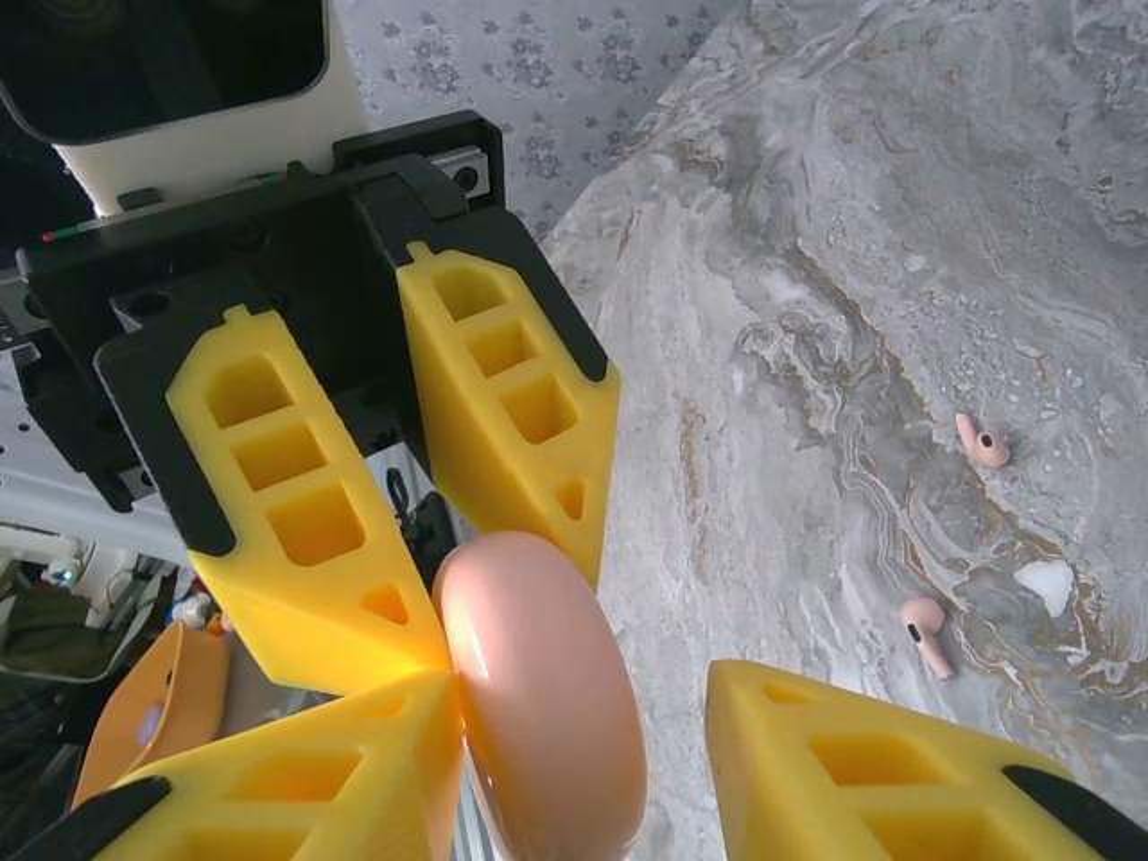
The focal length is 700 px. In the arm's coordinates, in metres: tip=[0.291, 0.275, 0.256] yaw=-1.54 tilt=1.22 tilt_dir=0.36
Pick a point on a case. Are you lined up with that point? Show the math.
Case: pixel (540, 709)
Going straight down, the gripper lands at: (584, 695)
Gap right in the image ≈ 0.006 m (as if seen from straight overhead; perspective puts the point's pixel left of the landing spot)
Gap up in the image ≈ -0.005 m
Image right, in the arm's axes = (cos(yaw), sin(yaw)) = (cos(-1.54), sin(-1.54)) = (0.031, -1.000)
Image up, in the arm's axes = (-sin(yaw), cos(yaw)) = (1.000, 0.031)
Move = gap right × image right + gap up × image up = 0.006 × (0.031, -1.000) + (-0.005) × (1.000, 0.031) = (-0.005, -0.006) m
Goal = tip + move = (0.291, 0.275) + (-0.005, -0.006) = (0.286, 0.269) m
Distance to move = √((-0.005)² + (-0.006)²) = 0.008 m
Lined up (within 0.02 m)? 0.008 < 0.02, so yes
